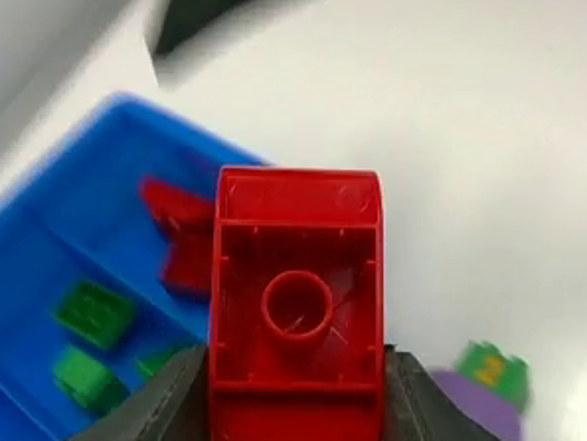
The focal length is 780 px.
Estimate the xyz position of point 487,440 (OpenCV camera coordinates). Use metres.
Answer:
(0.024, 0.028, 0.095)

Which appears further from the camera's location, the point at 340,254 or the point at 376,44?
the point at 376,44

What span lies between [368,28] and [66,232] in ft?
0.892

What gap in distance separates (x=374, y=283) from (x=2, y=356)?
0.403 metres

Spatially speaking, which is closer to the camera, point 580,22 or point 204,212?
point 204,212

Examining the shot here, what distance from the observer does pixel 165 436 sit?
10.1 cm

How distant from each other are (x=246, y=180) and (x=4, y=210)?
0.338 m

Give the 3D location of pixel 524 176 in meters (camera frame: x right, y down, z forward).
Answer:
(0.141, -0.026, 0.469)

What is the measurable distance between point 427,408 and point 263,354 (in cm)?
4.1

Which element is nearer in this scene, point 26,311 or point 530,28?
point 26,311

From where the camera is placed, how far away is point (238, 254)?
0.148 metres

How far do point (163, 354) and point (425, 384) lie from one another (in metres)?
0.339

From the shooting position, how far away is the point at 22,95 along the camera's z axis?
70.6 cm

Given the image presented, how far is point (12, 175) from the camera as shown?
2.052 feet

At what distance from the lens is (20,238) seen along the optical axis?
467 millimetres

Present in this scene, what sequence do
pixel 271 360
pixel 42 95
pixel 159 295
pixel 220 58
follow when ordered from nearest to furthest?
pixel 271 360 → pixel 159 295 → pixel 220 58 → pixel 42 95

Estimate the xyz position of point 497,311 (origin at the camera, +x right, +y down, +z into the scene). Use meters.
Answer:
(0.112, 0.050, 0.419)

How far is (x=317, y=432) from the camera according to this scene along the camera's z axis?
0.134m

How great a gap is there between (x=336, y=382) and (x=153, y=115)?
363 millimetres

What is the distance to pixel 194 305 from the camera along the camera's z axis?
47.2cm

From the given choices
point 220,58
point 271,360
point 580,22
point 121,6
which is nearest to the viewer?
point 271,360

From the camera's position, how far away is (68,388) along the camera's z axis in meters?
0.430

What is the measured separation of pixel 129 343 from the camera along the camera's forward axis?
1.534 ft
